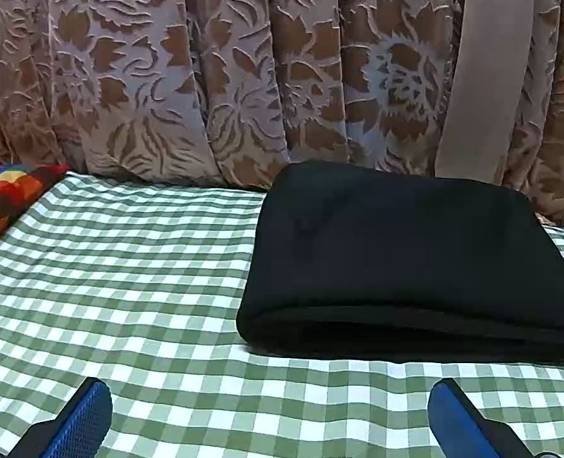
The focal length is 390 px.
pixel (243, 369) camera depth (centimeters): 25.2
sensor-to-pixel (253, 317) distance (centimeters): 24.7
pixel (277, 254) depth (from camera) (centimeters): 28.8
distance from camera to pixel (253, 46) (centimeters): 40.8
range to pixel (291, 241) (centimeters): 30.2
